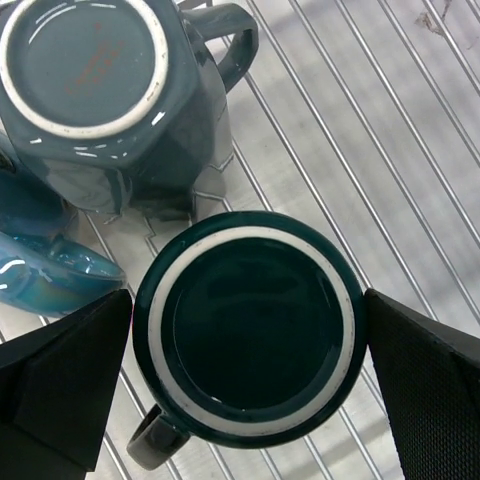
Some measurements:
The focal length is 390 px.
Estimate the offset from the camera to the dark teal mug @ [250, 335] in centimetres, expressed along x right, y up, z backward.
(0.1, -3.1, -13.5)
